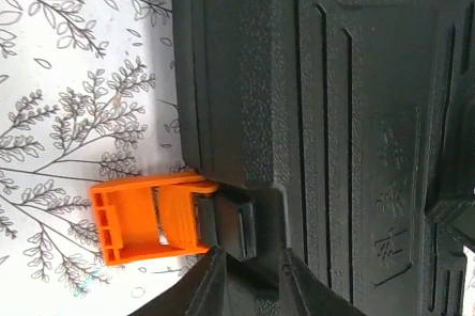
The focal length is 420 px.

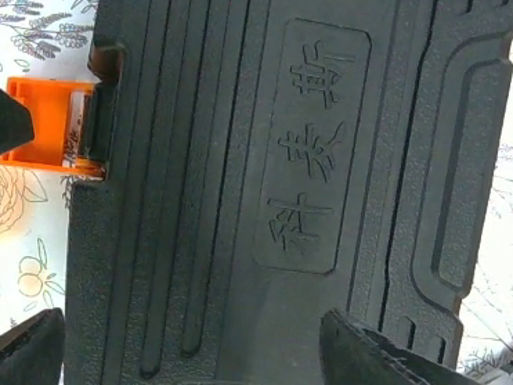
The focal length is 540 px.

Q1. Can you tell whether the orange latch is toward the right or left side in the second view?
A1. left

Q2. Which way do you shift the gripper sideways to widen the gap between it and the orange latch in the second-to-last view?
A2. right

